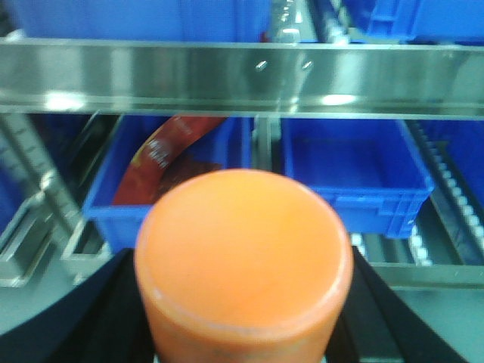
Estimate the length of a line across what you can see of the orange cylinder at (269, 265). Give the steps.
True span ≈ 4.8 cm
Edge pixels: (134, 265), (352, 265)
Span in the image = 352 - 134 = 218 px
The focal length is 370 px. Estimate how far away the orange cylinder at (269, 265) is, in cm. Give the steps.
Depth = focal length * true span / span in the image = 370 * 4.8 / 218 = 8.1 cm
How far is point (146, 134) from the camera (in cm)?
104.6
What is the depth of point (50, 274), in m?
1.06
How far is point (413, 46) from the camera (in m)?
0.45
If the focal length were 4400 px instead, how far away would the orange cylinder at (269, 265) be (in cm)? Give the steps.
Depth = focal length * true span / span in the image = 4400 * 4.8 / 218 = 96.9 cm
